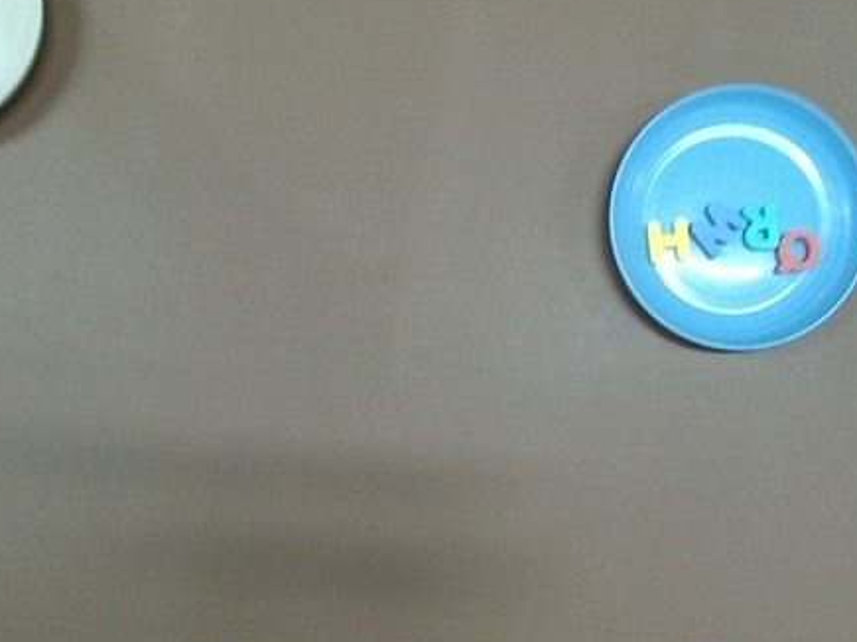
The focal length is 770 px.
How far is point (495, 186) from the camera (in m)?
0.591
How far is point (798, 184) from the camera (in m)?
0.584
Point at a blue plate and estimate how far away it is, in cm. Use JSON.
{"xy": [739, 192], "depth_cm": 58.5}
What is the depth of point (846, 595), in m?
0.593
